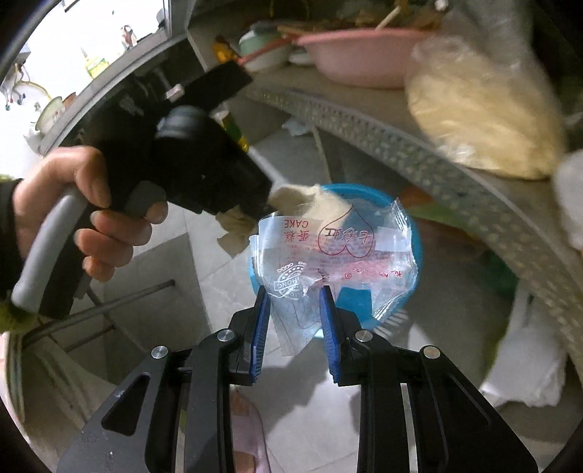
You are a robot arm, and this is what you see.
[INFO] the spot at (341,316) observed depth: 9.2 centimetres
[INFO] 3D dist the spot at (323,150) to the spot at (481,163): 33.0 centimetres
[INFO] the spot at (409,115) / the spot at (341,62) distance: 14.1 centimetres
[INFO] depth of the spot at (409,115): 22.6 centimetres
